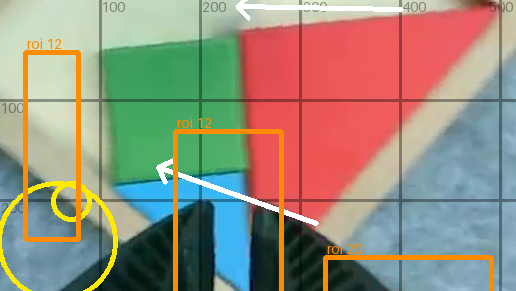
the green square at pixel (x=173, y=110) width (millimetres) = 34
